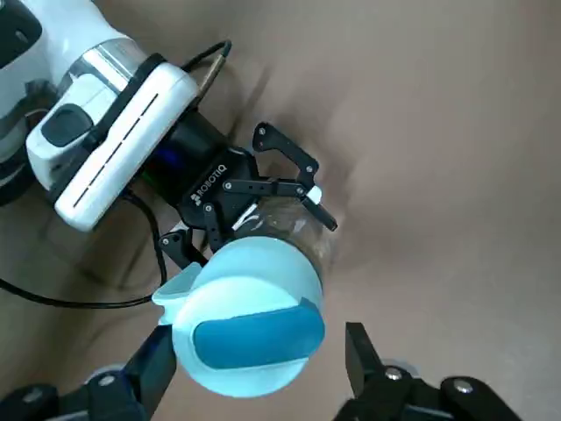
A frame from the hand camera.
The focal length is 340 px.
Operator: where's the lid seen at column 244, row 319 from the tool tip, lateral vertical and depth
Use cm.
Robot: left 0.6, up 1.6, back 2.3
